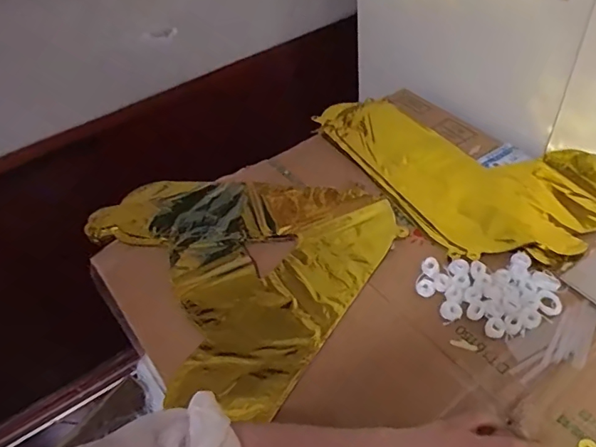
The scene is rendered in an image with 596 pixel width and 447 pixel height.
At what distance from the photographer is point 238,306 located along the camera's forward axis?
57.6 centimetres

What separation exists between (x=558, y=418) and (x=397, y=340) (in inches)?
6.44

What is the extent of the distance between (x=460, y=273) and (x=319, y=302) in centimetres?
16.7

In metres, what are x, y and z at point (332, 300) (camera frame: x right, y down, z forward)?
(0.039, 0.088, 0.566)

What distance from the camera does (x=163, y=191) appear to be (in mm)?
725

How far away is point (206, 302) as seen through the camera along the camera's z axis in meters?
0.589

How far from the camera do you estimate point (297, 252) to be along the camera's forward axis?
2.023 ft

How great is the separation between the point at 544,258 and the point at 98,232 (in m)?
0.577

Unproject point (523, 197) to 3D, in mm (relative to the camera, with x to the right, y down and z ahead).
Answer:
(296, -34, 645)

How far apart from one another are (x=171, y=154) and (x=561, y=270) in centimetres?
79.8

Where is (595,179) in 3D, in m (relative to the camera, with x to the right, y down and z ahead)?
(0.383, -0.056, 0.631)

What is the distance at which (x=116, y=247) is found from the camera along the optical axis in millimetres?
687

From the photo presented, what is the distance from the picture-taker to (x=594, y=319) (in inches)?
20.48

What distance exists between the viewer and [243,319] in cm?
56.5

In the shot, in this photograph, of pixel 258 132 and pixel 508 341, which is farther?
pixel 258 132

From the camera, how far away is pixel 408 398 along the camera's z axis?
1.601 feet

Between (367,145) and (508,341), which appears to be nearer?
(508,341)

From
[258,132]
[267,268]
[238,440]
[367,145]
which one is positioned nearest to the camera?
[238,440]

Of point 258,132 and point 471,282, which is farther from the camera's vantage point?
point 258,132

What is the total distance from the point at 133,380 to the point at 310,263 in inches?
21.22

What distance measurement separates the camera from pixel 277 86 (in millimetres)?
1107

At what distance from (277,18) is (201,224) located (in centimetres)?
66.2

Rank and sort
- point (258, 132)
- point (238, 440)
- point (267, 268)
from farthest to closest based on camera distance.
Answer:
1. point (258, 132)
2. point (267, 268)
3. point (238, 440)
